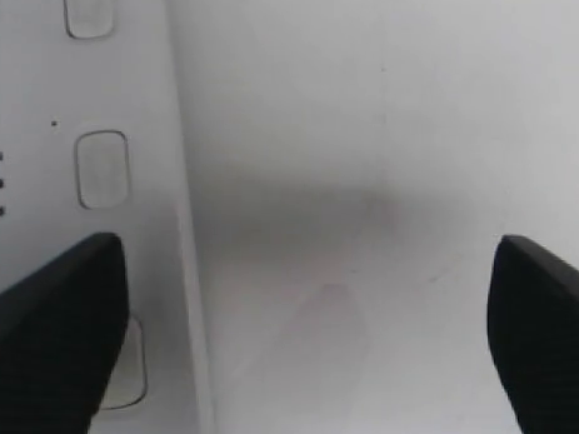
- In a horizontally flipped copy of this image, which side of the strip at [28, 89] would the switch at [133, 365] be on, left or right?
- Left
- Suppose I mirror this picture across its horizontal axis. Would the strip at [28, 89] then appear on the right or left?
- Left
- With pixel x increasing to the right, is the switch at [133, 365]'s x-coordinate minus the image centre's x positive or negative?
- Negative
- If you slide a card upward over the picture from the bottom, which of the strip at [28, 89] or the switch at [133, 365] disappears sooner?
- The switch
